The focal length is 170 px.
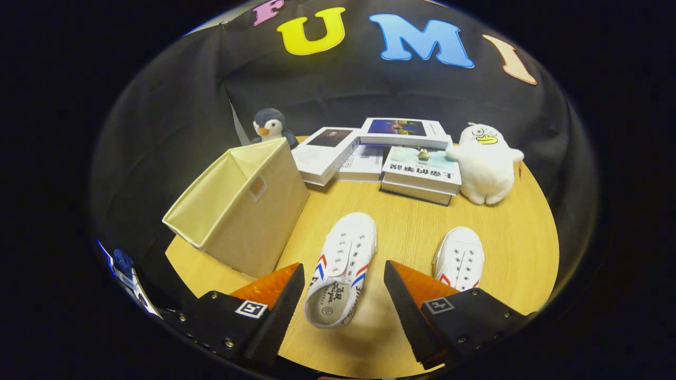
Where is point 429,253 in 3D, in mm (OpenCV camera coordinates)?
(151, 115, 267)

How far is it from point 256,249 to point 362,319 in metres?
0.206

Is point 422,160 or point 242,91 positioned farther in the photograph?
point 242,91

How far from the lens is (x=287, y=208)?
0.329 metres

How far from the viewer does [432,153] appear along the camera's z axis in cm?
37.3

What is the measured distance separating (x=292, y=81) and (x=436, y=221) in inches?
32.97

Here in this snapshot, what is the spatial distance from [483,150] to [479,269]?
10.62 inches

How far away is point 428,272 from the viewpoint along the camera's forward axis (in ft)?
0.785

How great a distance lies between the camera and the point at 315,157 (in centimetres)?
43.4

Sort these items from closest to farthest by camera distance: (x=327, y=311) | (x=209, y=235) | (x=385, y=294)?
(x=209, y=235) < (x=327, y=311) < (x=385, y=294)

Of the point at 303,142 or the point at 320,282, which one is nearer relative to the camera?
the point at 320,282

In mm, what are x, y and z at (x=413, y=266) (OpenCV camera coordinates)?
(116, 135, 253)

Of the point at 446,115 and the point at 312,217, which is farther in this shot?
the point at 446,115

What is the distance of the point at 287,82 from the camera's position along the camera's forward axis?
23.88 inches

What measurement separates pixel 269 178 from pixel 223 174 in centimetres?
19.4

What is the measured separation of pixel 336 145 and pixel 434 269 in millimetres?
416

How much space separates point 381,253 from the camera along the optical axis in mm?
285

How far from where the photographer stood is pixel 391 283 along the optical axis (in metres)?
0.118

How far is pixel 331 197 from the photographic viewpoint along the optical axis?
0.410 m

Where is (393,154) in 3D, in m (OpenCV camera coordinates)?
(0.115, -0.114, 0.387)

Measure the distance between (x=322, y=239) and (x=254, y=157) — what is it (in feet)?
0.859

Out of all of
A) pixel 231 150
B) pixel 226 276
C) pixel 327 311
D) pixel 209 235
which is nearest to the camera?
pixel 209 235

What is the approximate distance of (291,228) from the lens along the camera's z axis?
34.9 cm
